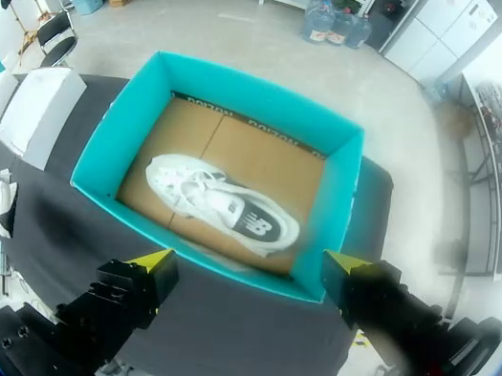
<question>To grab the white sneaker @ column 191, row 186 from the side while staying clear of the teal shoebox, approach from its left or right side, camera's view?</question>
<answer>left</answer>
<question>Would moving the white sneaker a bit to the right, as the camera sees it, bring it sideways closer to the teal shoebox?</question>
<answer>yes</answer>
